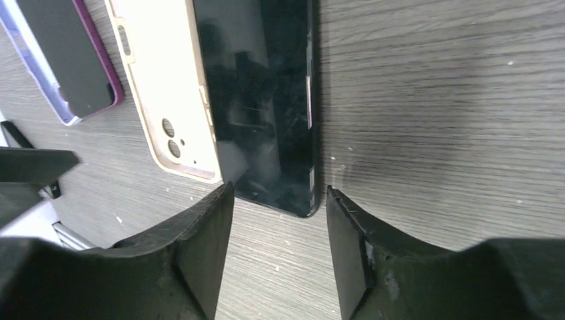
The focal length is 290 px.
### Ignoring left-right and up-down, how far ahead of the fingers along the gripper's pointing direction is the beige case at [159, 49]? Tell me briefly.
Looks like 95 mm.

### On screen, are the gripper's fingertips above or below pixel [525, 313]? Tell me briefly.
In the photo, the gripper's fingertips are above pixel [525, 313].

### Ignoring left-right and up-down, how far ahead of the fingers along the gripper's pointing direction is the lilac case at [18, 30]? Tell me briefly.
Looks like 221 mm.

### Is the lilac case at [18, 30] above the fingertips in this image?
Yes.

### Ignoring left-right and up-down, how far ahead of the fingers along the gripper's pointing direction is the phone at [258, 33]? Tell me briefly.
Looks like 54 mm.

